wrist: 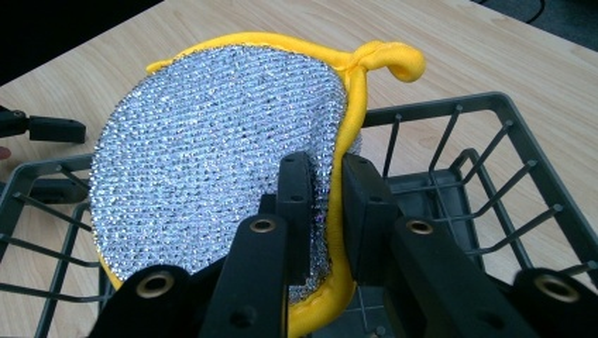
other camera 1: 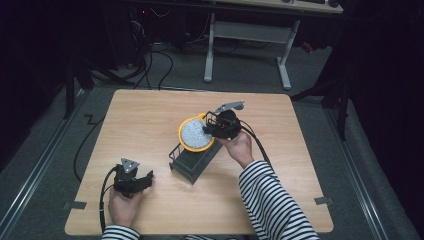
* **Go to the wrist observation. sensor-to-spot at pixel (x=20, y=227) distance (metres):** 0.251
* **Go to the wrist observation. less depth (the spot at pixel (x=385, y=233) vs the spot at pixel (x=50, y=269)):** spot at pixel (x=385, y=233)
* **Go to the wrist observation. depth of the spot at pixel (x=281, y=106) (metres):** 0.102
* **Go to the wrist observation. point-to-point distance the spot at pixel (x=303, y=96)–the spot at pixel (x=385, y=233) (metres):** 0.052
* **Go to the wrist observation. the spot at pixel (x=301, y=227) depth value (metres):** 0.072
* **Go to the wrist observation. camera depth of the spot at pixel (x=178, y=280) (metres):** 0.055
